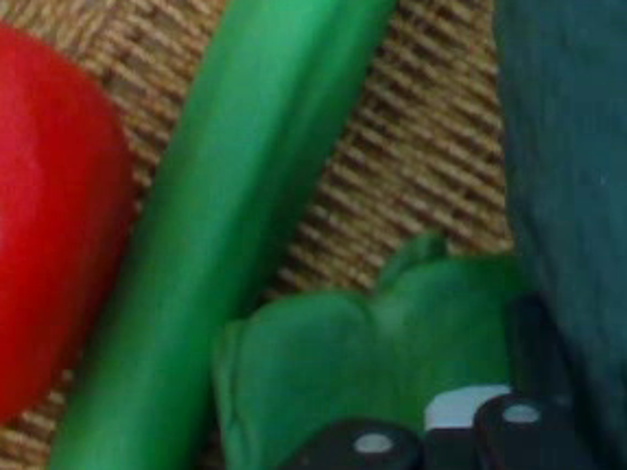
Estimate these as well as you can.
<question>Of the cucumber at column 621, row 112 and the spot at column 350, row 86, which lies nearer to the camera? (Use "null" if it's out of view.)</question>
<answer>cucumber at column 621, row 112</answer>
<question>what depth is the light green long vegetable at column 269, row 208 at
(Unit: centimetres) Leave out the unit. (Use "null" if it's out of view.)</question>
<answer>27.0</answer>
